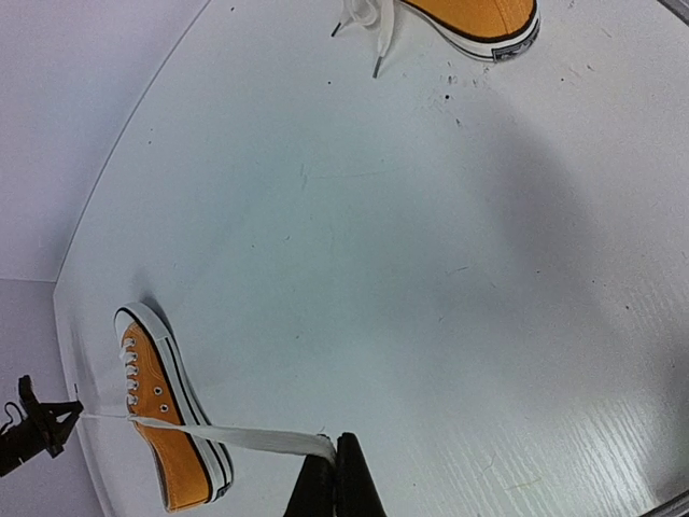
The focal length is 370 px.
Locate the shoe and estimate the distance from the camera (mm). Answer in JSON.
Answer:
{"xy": [162, 415], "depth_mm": 311}

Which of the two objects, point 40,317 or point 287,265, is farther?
point 40,317

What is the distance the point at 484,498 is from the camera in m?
0.187

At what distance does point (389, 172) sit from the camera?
9.69 inches

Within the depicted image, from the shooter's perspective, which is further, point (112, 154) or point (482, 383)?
point (112, 154)

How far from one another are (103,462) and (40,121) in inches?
25.15

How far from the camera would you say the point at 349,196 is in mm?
264

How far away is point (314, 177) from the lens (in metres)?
0.283

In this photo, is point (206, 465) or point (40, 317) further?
point (40, 317)

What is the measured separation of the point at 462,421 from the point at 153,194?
1.431 ft

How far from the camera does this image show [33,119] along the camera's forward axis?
0.462 meters

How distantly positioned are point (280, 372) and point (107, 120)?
1.875ft

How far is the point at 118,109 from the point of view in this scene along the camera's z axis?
551 mm

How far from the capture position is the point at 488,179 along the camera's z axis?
0.206 m

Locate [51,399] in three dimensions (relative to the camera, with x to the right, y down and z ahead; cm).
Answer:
(-67.5, 33.0, 65.4)

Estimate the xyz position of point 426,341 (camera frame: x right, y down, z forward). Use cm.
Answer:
(5.6, 5.1, 22.2)

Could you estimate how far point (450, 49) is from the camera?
0.732 ft

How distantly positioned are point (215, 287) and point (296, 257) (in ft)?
0.349
